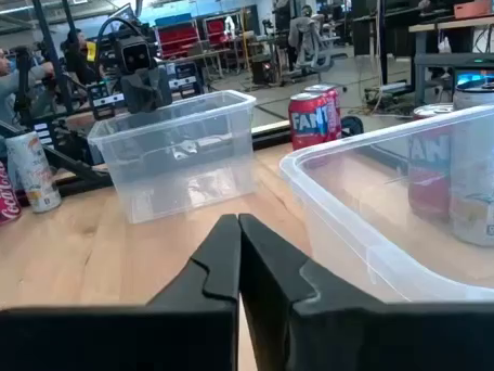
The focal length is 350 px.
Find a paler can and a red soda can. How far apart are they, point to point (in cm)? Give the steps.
Paler can: at (24, 146), depth ~ 64.3 cm
Red soda can: at (308, 114), depth ~ 61.1 cm
Gap in the image plane ~ 51.6 cm
Depth gap = 64.3 - 61.1 = 3.2 cm
Straight-line distance = sqrt(gap in the image plane**2 + depth gap**2) = sqrt(51.6**2 + 3.2**2) = 51.7 cm
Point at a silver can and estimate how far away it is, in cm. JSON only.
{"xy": [493, 139], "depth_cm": 30.3}
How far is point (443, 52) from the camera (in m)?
3.088
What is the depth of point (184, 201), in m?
0.554
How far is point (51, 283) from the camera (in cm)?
42.4
